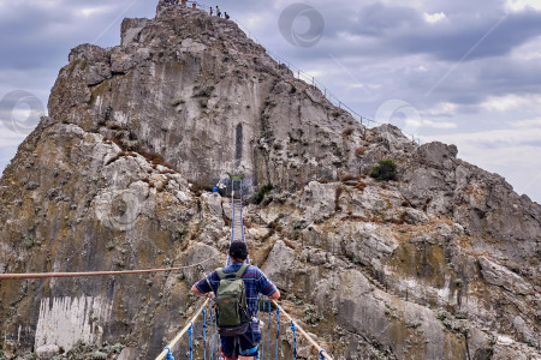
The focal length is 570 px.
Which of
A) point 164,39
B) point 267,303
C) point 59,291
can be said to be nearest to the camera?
point 267,303

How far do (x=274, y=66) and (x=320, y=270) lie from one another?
2063cm

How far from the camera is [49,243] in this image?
108ft

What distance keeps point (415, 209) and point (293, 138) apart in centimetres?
1044

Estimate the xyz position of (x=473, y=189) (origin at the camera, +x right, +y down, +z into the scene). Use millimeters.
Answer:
(11394, 414, 34924)

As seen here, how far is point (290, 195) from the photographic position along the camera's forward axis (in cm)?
3644

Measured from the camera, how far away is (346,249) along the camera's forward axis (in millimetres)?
30092

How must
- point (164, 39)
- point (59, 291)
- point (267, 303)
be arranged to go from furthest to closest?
point (164, 39)
point (59, 291)
point (267, 303)

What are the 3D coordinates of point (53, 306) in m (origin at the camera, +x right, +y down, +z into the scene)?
(-12.08, 7.09, 31.10)

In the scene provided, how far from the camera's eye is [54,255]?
106ft

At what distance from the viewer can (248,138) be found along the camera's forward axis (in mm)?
40002

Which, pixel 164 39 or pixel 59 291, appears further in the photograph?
pixel 164 39

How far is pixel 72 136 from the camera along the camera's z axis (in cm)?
3600

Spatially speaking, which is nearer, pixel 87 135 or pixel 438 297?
pixel 438 297

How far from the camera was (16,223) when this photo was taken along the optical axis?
112 feet

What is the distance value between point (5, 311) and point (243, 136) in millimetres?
18992

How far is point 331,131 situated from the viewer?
131ft

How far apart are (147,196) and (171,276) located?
5.29 metres

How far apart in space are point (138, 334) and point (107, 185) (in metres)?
9.24

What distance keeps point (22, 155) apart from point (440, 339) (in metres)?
28.2

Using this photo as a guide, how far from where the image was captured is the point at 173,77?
1598 inches

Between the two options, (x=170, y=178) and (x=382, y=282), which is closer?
(x=382, y=282)

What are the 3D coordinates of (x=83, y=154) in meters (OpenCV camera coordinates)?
(-11.85, -1.61, 35.03)
